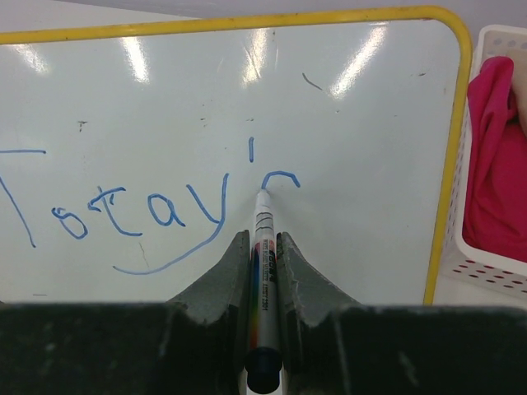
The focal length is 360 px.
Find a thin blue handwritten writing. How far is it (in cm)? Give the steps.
Location: (58, 211)
Edge pixels: (56, 207), (84, 236)
Size in the image = √((84 − 56)² + (236 − 207)²) = 40 px
Physical size ≈ 2.7 cm
Distance = focal length × physical size ÷ size in the image = 360 × 2.7 ÷ 40 = 24.3 cm
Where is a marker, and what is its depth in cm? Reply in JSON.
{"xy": [263, 357], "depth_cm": 8.5}
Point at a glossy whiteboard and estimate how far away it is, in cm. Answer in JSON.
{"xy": [106, 143], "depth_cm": 21.8}
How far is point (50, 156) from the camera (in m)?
0.225
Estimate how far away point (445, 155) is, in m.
0.197
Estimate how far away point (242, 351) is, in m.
0.085
